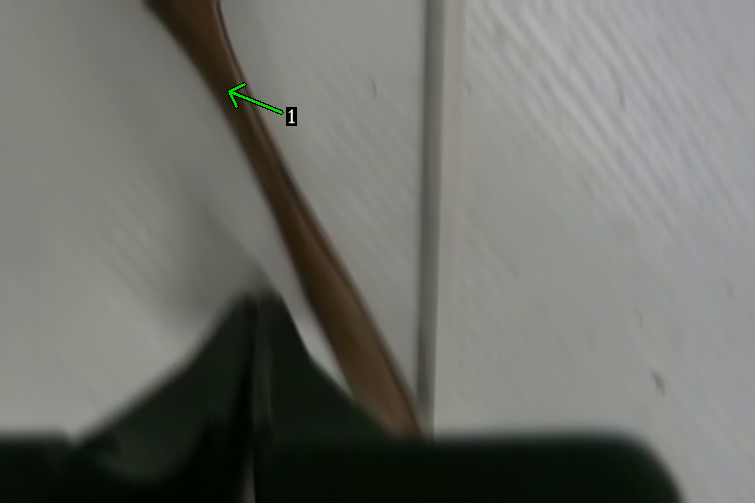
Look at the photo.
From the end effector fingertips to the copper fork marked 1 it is 47 millimeters.
